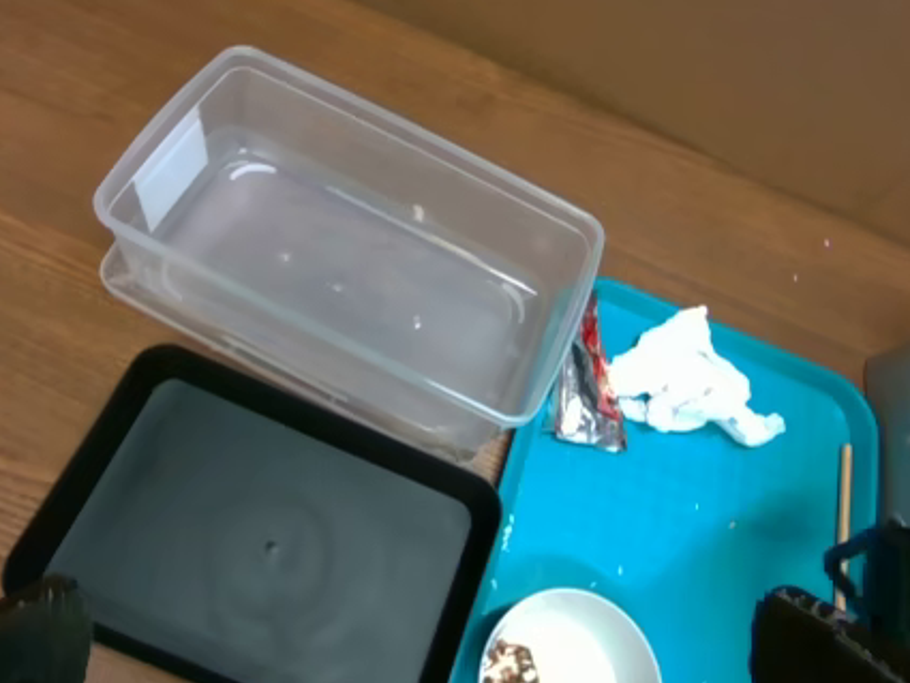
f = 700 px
Is there more horizontal room between the black tray at [253, 547] and the left edge of the photo than between it and the right edge? Answer: no
Would the black tray at [253, 547] mostly fit inside a crop of the image's left half? Answer: yes
